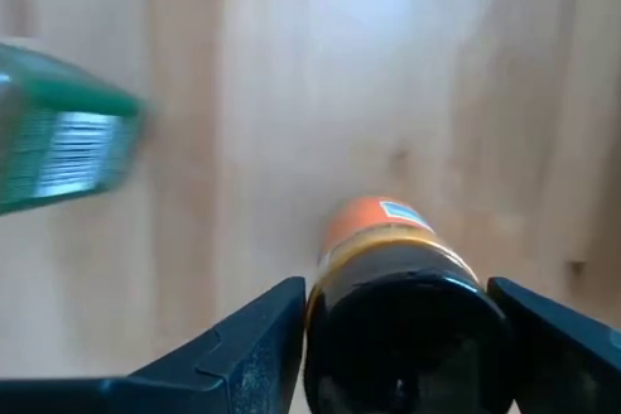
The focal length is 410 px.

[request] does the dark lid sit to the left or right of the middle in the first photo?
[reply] right
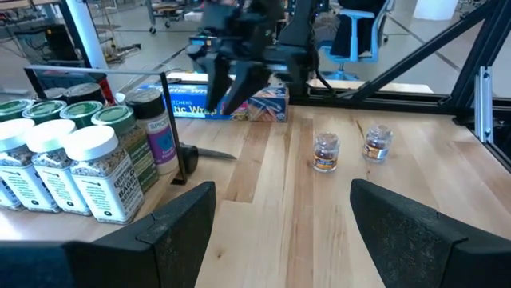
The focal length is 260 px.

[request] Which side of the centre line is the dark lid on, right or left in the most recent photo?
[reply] left
